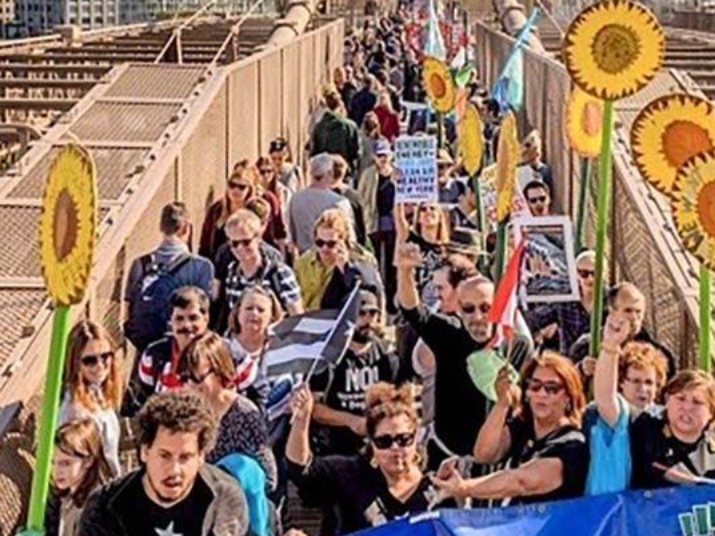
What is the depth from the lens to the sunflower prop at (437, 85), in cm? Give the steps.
Edges: (428, 56), (447, 113)
Actual size parallel to the image plane ≈ 42.0 cm
Apparent size = √((447 − 428)² + (113 − 56)²) = 60 px
Focal length ≈ 1820 px
Depth = focal length × actual size ÷ apparent size = 1820 × 42.0 ÷ 60 = 1274.0 cm
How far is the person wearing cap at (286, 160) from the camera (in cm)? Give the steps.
Edges: (274, 138), (295, 189)
Actual size parallel to the image plane ≈ 33.2 cm
Apparent size = √((295 − 274)² + (189 − 138)²) = 55 px
Depth = focal length × actual size ÷ apparent size = 1820 × 33.2 ÷ 55 = 1098.6 cm
